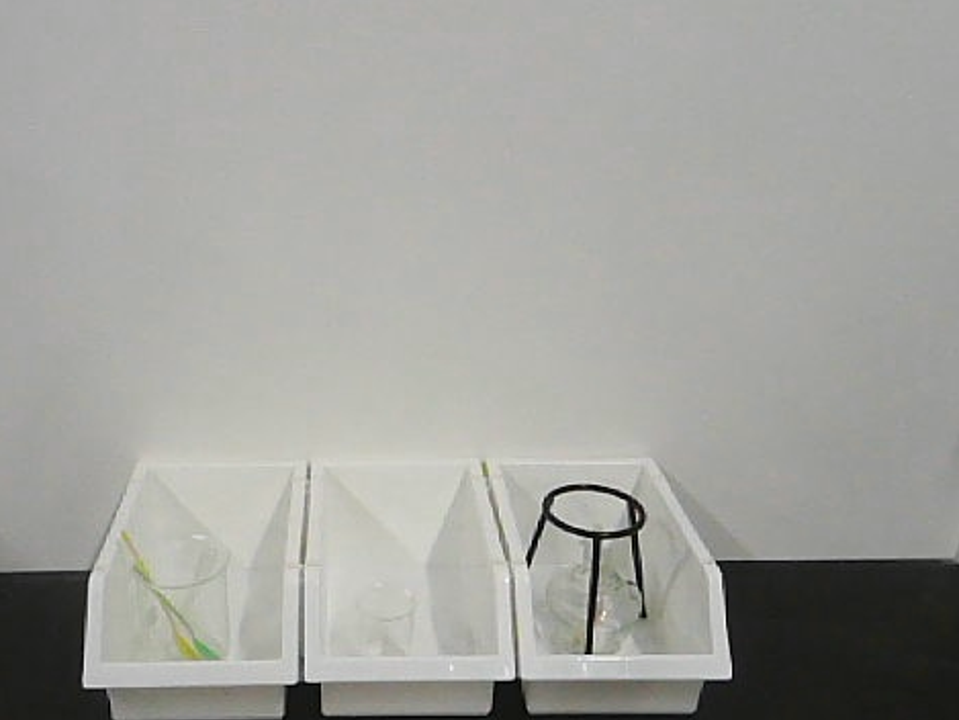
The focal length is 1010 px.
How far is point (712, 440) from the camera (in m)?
0.920
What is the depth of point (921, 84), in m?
0.793
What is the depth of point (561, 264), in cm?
84.2
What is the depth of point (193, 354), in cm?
86.8
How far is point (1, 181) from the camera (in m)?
0.812
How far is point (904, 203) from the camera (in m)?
0.835
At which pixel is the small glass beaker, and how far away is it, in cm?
(385, 612), 88.0 cm
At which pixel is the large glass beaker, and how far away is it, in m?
(174, 581), 0.927 m
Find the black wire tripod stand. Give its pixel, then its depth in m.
(546, 516), 0.920 m
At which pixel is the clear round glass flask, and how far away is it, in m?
(616, 600), 0.852 m
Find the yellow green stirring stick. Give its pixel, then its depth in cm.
(191, 647), 83.0 cm
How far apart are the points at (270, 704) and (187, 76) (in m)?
0.487
